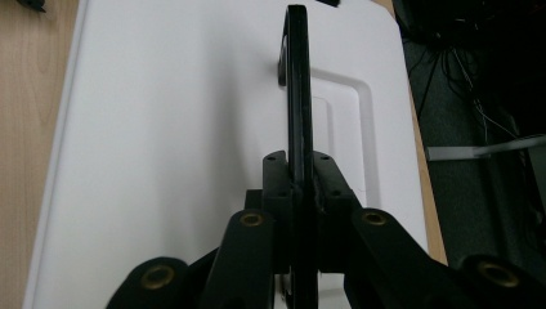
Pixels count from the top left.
How long would a straight line from the white lid at pixel <174, 129> to point <429, 139> be?
A: 308.0 cm B: 146.8 cm
B
camera to the white lid at pixel <174, 129> distance pls
A: 25.4 cm B: 61.8 cm C: 39.6 cm D: 16.2 cm
D
I want the one farther from the camera, point <23, 255> or point <229, 189>.
A: point <23, 255> B: point <229, 189>
A
